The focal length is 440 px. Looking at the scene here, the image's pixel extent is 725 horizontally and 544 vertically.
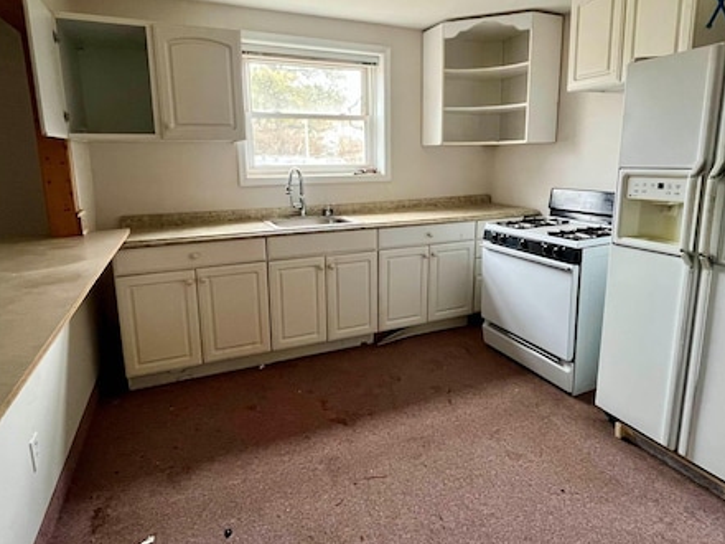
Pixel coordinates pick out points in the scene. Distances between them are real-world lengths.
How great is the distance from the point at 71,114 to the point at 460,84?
277 centimetres

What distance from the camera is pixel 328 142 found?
3.35m

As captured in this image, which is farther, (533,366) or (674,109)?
(533,366)

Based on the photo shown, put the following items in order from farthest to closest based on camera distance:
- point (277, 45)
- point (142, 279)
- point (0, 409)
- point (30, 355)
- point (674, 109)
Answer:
point (277, 45) → point (142, 279) → point (674, 109) → point (30, 355) → point (0, 409)

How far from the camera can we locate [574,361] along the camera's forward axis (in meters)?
2.49

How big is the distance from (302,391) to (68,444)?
3.71ft

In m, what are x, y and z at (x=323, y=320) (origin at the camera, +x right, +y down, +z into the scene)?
(-0.26, 0.31, 2.98)

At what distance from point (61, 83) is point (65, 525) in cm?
189

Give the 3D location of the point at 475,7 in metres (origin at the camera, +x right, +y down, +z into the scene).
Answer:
(0.78, -1.82, 2.83)

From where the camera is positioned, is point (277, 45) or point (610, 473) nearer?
point (610, 473)

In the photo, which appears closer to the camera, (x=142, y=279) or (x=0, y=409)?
(x=0, y=409)

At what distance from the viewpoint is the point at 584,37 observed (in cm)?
248

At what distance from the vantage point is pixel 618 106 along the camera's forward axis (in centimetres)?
273

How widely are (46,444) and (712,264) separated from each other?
261 cm

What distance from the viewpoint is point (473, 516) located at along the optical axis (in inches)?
68.6

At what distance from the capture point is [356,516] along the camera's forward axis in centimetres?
175

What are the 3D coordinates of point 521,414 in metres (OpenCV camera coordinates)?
(0.84, 0.74, 2.37)

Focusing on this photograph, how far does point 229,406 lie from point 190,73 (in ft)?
6.17

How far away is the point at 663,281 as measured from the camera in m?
1.85

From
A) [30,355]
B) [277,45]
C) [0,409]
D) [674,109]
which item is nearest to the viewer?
[0,409]

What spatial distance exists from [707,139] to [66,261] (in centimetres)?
256

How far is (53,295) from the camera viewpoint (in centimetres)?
139

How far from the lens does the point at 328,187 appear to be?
3339 millimetres
